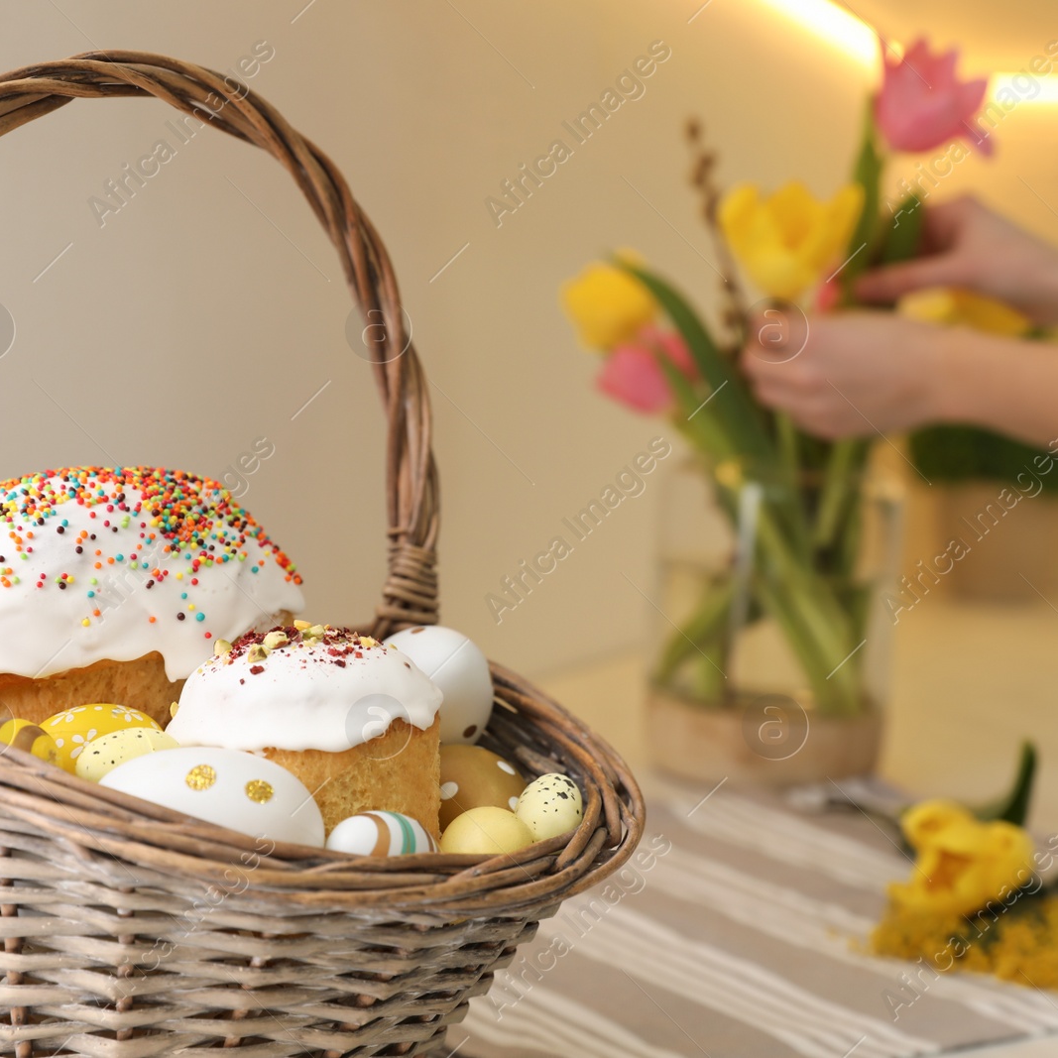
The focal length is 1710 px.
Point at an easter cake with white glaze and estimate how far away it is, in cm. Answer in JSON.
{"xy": [79, 594], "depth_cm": 55.1}
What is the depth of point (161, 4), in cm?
81.9
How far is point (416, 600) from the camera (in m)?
0.62
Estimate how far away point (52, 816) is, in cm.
45.0
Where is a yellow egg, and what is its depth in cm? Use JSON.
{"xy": [90, 729], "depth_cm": 53.0}
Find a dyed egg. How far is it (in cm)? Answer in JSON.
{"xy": [225, 792], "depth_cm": 47.5}
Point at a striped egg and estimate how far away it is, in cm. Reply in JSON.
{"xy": [381, 835], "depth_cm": 48.6}
